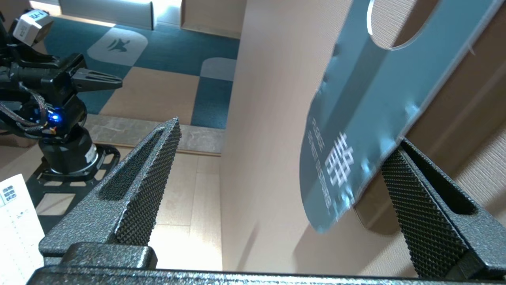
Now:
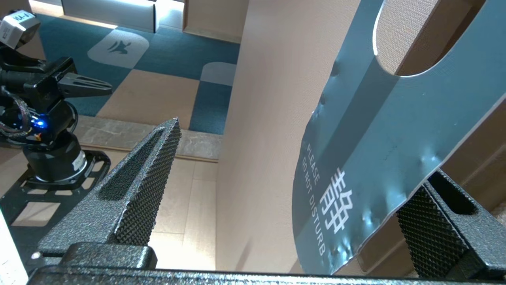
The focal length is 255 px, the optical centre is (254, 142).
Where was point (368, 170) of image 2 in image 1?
[365, 128]
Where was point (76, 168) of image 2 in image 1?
[88, 161]
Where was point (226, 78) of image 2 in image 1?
[226, 74]
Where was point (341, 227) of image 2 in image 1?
[344, 179]
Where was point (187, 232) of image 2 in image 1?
[193, 224]
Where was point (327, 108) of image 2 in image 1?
[329, 85]
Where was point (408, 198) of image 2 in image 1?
[396, 143]
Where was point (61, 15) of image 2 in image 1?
[59, 14]
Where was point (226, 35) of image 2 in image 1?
[224, 30]
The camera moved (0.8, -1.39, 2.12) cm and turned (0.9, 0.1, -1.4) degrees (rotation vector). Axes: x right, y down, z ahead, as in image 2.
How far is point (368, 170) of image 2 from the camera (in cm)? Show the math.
In image 1: (365, 128)
Lens distortion: small
Corrected for the turn = (365, 128) rotated by (-0.9, -0.1, 1.4) degrees = (365, 135)
Shift in y = 135 − 170 = -35 px
Pixels from centre = 135 − 142 = -7 px
Depth = (focal length × move down − pixels from centre × move ahead) ÷ shift = (255 × (-1.39) − (-7) × 2.12) ÷ (-35) = (-354.45 − (-14.84)) ÷ (-35) = -339.61 ÷ (-35) = 9.7 cm
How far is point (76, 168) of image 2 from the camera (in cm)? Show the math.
In image 1: (88, 161)
Lens distortion: small
Corrected for the turn = (88, 161) rotated by (-0.9, -0.1, 1.4) degrees = (87, 161)
Shift in x = 87 − 76 = 11 px
Pixels from centre = 87 − 254 = -167 px
Depth = (focal length × move right − pixels from centre × move ahead) ÷ shift = (255 × 0.8 − (-167) × 2.12) ÷ 11 = (204 − (-354.04)) ÷ 11 = 558.04 ÷ 11 = 50.7 cm
